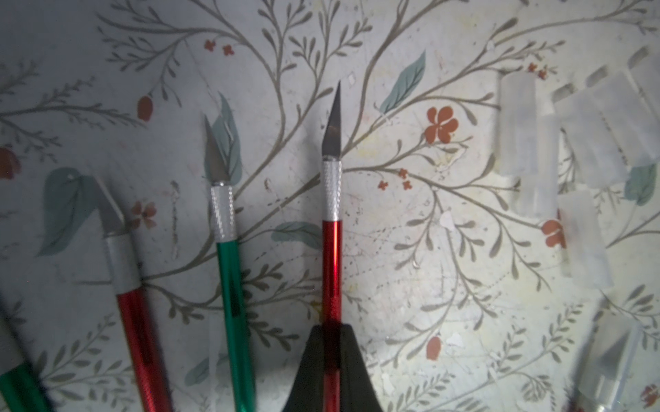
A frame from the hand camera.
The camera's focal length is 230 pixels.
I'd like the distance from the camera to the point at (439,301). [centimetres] 10.5 cm from the camera.
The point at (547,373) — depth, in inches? Looks like 4.5 in.
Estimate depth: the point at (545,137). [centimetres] The depth is 10.2 cm.
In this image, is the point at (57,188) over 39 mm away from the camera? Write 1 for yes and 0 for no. 1
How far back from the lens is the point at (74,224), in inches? It's about 3.4 in away.
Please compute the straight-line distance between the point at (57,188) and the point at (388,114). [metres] About 0.129 m apart.
